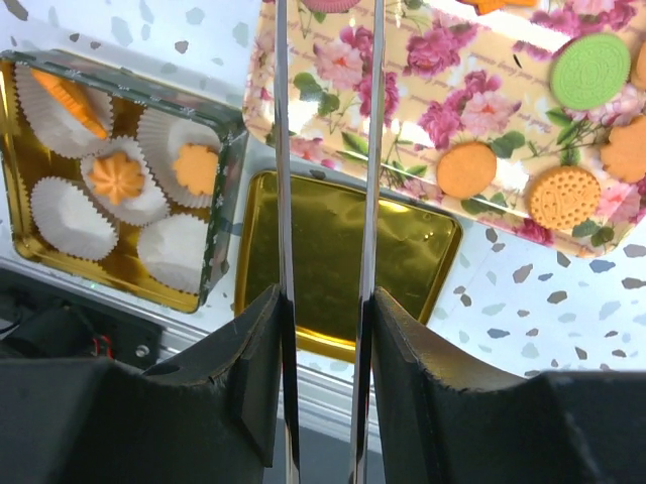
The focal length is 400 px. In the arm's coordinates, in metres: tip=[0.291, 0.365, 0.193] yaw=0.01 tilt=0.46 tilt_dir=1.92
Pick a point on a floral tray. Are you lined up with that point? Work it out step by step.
Floral tray: at (467, 75)
Where the gripper would land: (365, 177)
Error right in the image ≈ 0.065 m
Error up in the image ≈ 0.071 m
Image right, in the arm's axes = (cos(yaw), sin(yaw)) = (cos(0.01), sin(0.01)) = (1.000, 0.010)
Image up, in the arm's axes = (-sin(yaw), cos(yaw)) = (-0.010, 1.000)
Move = error right × image right + error up × image up = 0.065 × (1.000, 0.010) + 0.071 × (-0.010, 1.000) = (0.064, 0.072) m
New position = tip + move = (0.291, 0.365) + (0.064, 0.072) = (0.355, 0.437) m
Distance to move = √(0.064² + 0.072²) = 0.096 m
Lined up (within 0.02 m)? 0.096 ≥ 0.02, so no
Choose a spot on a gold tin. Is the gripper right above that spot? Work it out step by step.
Gold tin: at (27, 160)
Where the gripper would land: (365, 177)
Error right in the image ≈ -0.269 m
Error up in the image ≈ 0.008 m
Image right, in the arm's axes = (cos(yaw), sin(yaw)) = (cos(0.01), sin(0.01)) = (1.000, 0.010)
Image up, in the arm's axes = (-sin(yaw), cos(yaw)) = (-0.010, 1.000)
Move = error right × image right + error up × image up = -0.269 × (1.000, 0.010) + 0.008 × (-0.010, 1.000) = (-0.269, 0.005) m
New position = tip + move = (0.291, 0.365) + (-0.269, 0.005) = (0.022, 0.370) m
Distance to move = √((-0.269)² + 0.005²) = 0.269 m
Lined up (within 0.02 m)? 0.269 ≥ 0.02, so no
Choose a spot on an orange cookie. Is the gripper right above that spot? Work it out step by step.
Orange cookie: at (467, 168)
Where the gripper would land: (365, 177)
Error right in the image ≈ 0.073 m
Error up in the image ≈ 0.009 m
Image right, in the arm's axes = (cos(yaw), sin(yaw)) = (cos(0.01), sin(0.01)) = (1.000, 0.010)
Image up, in the arm's axes = (-sin(yaw), cos(yaw)) = (-0.010, 1.000)
Move = error right × image right + error up × image up = 0.073 × (1.000, 0.010) + 0.009 × (-0.010, 1.000) = (0.073, 0.010) m
New position = tip + move = (0.291, 0.365) + (0.073, 0.010) = (0.364, 0.375) m
Distance to move = √(0.073² + 0.010²) = 0.074 m
Lined up (within 0.02 m)? 0.074 ≥ 0.02, so no
